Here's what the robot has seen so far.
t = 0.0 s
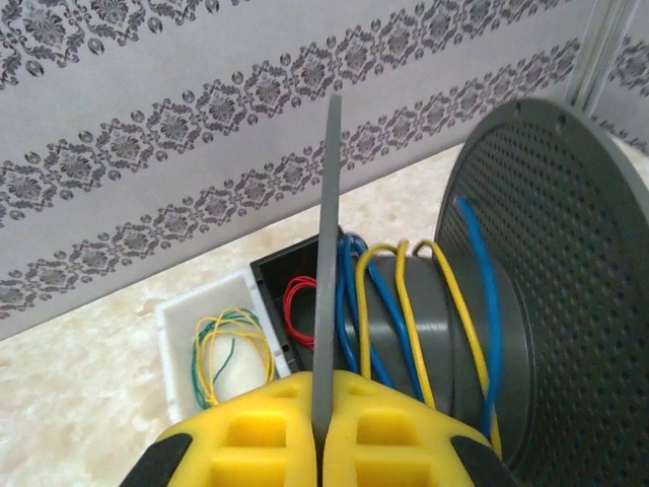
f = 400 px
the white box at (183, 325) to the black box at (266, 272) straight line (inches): 4.6
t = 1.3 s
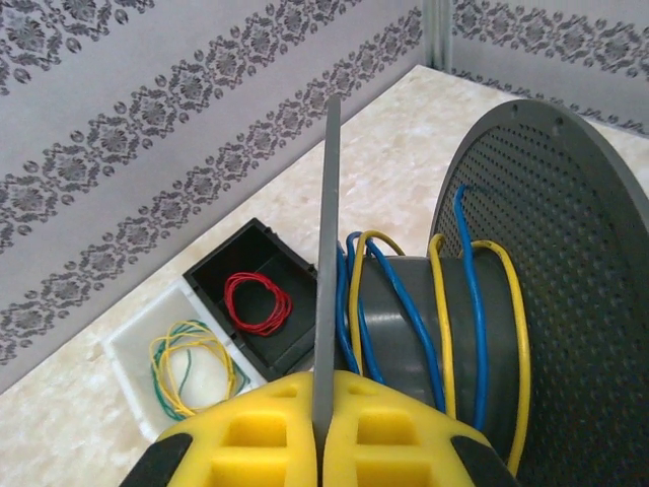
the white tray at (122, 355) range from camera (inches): 18.4
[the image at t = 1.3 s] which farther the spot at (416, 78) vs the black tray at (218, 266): spot at (416, 78)
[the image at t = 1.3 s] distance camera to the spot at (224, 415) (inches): 2.8
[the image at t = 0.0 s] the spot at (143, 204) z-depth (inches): 20.4
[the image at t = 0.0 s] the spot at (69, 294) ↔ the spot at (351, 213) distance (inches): 16.8
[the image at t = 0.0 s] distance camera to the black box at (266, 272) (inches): 19.1
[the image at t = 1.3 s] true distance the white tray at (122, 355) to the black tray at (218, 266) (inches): 6.1
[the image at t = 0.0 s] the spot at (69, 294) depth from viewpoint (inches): 22.4
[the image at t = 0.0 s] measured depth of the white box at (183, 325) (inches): 18.9
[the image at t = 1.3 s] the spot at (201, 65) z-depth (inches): 20.2
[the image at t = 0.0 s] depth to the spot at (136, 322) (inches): 21.8
